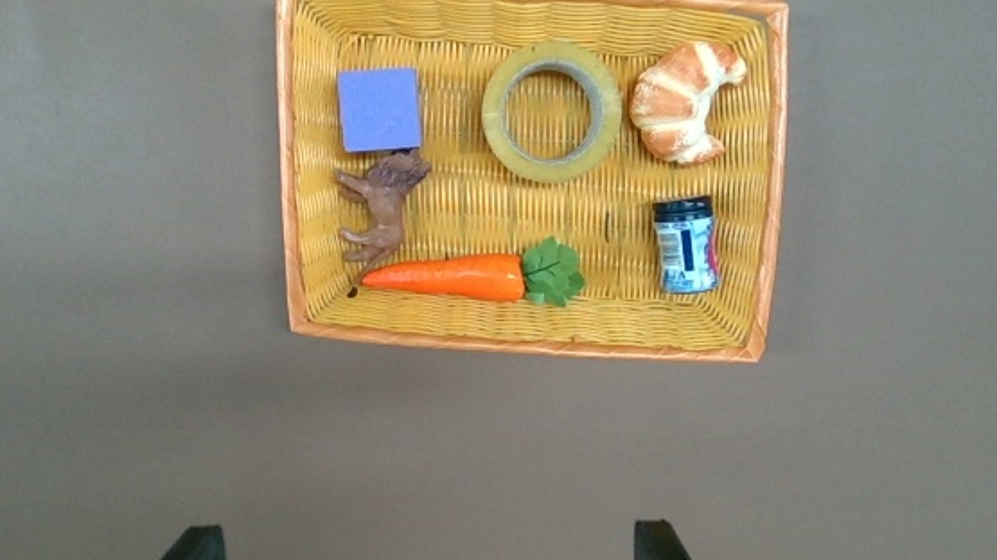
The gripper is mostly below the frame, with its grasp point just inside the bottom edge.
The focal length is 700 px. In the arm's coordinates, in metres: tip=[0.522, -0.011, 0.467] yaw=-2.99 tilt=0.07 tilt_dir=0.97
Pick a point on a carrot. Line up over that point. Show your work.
Carrot: at (476, 277)
Spot straight below the gripper: (484, 266)
Gap right in the image ≈ -0.006 m
Gap up in the image ≈ -0.009 m
Image right, in the arm's axes = (cos(yaw), sin(yaw)) = (cos(-2.99), sin(-2.99)) = (-0.989, -0.151)
Image up, in the arm's axes = (-sin(yaw), cos(yaw)) = (0.151, -0.989)
Move = gap right · image right + gap up · image up = -0.006 · (-0.989, -0.151) + (-0.009) · (0.151, -0.989) = (0.005, 0.010) m
New position = tip + move = (0.522, -0.011) + (0.005, 0.010) = (0.527, -0.001) m
Distance to move = √(0.005² + 0.010²) = 0.011 m
Already lined up (within 0.02 m)? 0.011 < 0.02, so yes
